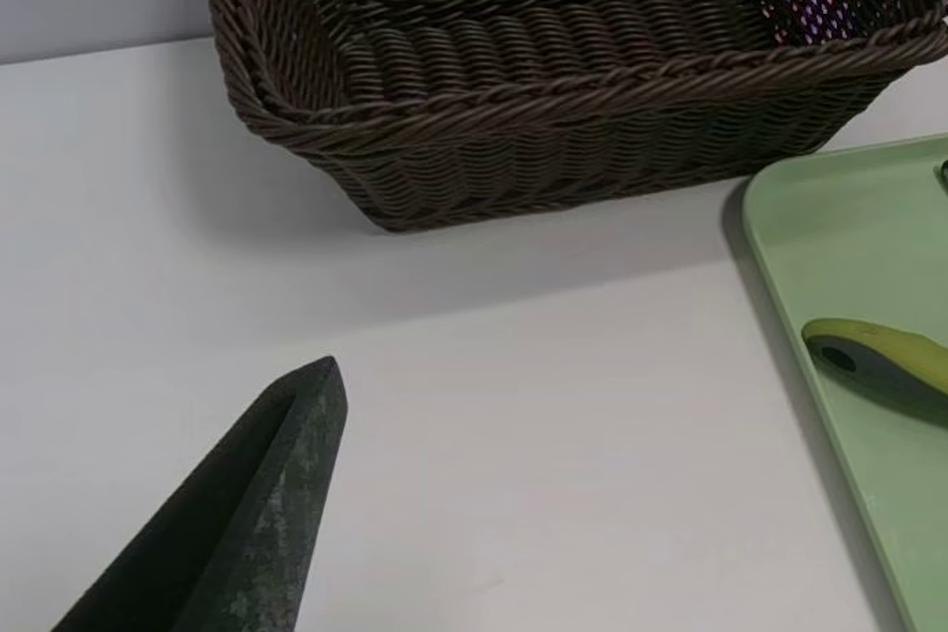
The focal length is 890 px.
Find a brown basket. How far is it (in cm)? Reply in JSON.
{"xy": [679, 71], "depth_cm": 33.3}
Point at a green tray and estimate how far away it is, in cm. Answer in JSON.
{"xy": [862, 239], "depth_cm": 41.9}
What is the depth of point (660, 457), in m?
0.364
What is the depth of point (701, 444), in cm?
36.7
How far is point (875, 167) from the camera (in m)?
0.441
